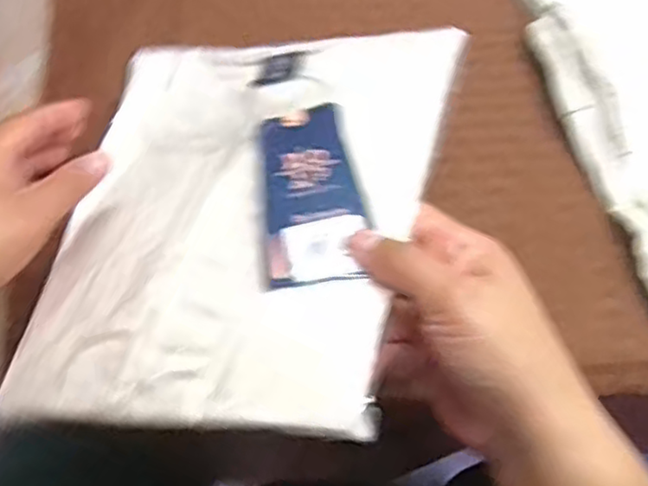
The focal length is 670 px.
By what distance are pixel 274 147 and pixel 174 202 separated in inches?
2.42

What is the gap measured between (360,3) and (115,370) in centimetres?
33.8

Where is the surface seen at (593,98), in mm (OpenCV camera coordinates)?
(176, -94, 445)

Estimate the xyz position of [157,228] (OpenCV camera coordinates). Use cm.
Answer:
(-8.7, -0.7, 34.8)

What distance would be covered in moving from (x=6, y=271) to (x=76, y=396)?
0.223 ft

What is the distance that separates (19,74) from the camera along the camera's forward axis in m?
0.453

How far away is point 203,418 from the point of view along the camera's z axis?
27.0 cm

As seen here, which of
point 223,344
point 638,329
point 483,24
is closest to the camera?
point 223,344

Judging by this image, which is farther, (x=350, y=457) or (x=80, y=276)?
(x=350, y=457)

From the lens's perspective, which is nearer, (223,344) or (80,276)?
(223,344)

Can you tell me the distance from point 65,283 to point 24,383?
59 mm

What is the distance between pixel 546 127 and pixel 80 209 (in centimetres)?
30.5

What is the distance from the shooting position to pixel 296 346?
27.2 cm

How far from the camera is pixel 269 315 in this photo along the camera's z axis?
0.930 feet

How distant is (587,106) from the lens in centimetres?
44.5

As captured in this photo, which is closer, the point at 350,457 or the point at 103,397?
the point at 103,397

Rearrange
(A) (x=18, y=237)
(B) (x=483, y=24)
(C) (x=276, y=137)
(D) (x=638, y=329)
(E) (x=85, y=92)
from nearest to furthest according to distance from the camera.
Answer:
1. (A) (x=18, y=237)
2. (C) (x=276, y=137)
3. (D) (x=638, y=329)
4. (E) (x=85, y=92)
5. (B) (x=483, y=24)

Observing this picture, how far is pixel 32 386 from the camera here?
322mm

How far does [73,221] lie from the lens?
1.269ft

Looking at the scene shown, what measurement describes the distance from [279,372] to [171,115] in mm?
215

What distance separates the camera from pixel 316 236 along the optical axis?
0.302m

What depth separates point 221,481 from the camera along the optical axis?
0.432 metres

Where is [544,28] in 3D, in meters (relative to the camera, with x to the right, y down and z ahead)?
(0.152, -0.149, 0.471)
